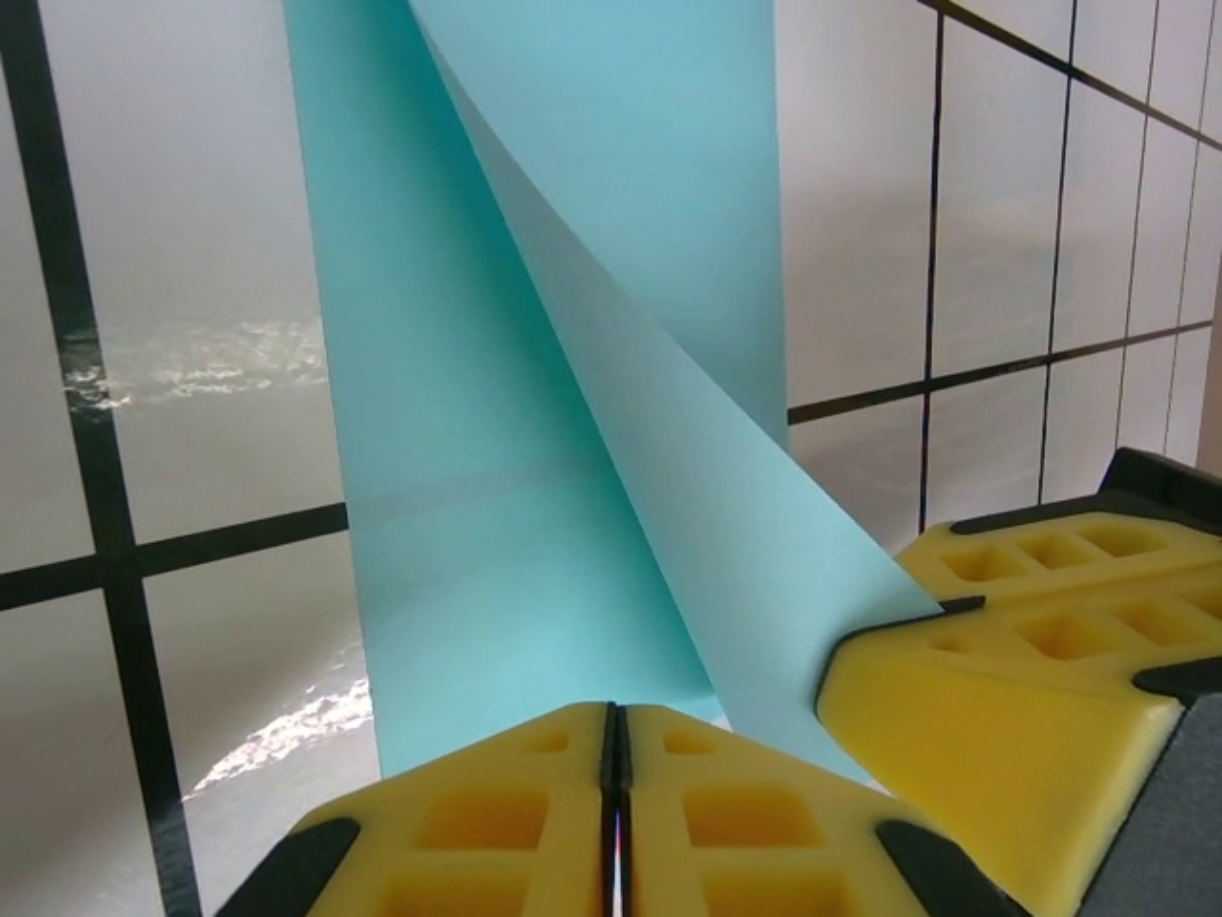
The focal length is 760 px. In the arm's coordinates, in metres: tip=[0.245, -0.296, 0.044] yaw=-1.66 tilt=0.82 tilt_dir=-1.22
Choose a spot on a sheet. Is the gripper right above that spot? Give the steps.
Sheet: at (478, 478)
Going straight down, the gripper lands at: (458, 656)
Gap right in the image: about 0.003 m
Gap up in the image: about 0.028 m
Image right, in the arm's axes = (cos(yaw), sin(yaw)) = (cos(-1.66), sin(-1.66)) = (-0.089, -0.996)
Image up, in the arm's axes = (-sin(yaw), cos(yaw)) = (0.996, -0.089)
Move = gap right * image right + gap up * image up = 0.003 * (-0.089, -0.996) + 0.028 * (0.996, -0.089) = (0.028, -0.005) m
New position = tip + move = (0.245, -0.296) + (0.028, -0.005) = (0.273, -0.301) m
Length of the move = sqrt(0.028^2 + (-0.005)^2) = 0.028 m
Lined up (within 0.02 m)? 0.028 >= 0.02, so no
